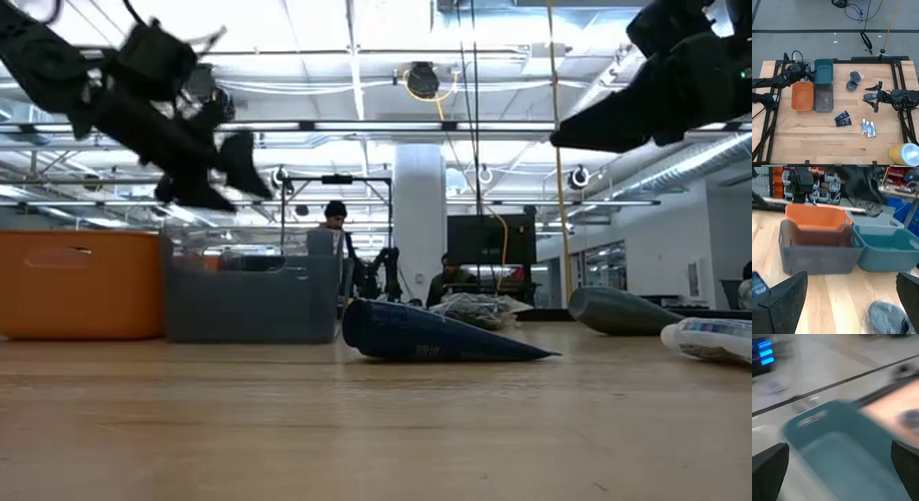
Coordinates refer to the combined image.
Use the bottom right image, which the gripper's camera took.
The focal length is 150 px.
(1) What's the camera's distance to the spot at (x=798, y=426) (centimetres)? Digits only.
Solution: 24.1
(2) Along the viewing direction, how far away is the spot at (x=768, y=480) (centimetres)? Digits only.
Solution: 7.3
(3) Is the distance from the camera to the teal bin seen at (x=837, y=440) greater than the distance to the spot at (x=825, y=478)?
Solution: yep
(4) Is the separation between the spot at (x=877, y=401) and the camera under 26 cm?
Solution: nope
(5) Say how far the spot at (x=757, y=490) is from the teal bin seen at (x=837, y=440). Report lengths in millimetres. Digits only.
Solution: 242
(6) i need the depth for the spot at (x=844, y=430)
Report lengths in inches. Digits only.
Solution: 12.1
